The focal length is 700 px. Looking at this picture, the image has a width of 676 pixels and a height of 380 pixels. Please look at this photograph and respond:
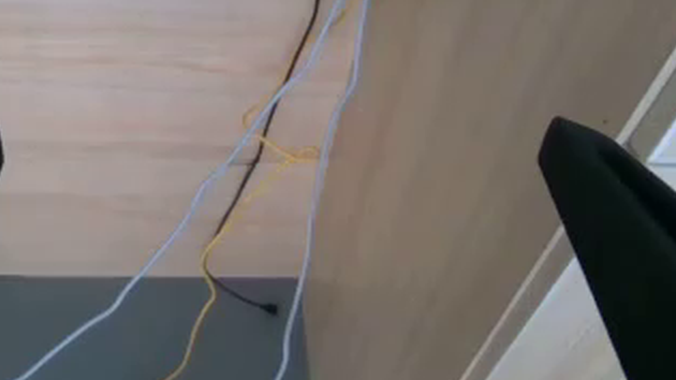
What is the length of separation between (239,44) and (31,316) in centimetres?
58.3

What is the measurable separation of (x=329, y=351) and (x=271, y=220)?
0.22m

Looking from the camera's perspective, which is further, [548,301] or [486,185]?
[486,185]

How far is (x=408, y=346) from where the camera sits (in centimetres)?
70.0

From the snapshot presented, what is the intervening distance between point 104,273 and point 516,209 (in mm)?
845

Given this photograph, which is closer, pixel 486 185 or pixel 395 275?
pixel 486 185

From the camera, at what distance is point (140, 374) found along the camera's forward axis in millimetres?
1064

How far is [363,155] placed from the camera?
0.85 meters

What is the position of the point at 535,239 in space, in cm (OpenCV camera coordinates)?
(12.3, 3.1, 47.5)

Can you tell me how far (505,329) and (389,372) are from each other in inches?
9.93

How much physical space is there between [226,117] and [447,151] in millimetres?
404

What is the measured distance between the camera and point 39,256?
3.640 feet

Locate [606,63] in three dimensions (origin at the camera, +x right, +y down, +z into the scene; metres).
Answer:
(0.140, -0.067, 0.400)

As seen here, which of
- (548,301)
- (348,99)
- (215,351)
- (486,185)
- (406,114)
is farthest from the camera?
(215,351)

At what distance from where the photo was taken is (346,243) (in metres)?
0.91

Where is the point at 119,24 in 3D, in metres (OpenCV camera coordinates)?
(-0.257, -0.194, 0.803)

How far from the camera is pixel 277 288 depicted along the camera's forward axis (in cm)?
119.1

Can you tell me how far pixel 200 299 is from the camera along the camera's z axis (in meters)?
1.15

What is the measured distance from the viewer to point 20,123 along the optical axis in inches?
35.27

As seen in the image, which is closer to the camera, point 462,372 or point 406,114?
point 462,372

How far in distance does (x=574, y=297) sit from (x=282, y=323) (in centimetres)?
72.6

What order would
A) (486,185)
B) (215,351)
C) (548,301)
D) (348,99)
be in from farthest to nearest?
(215,351) → (348,99) → (486,185) → (548,301)

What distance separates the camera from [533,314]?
19.52 inches
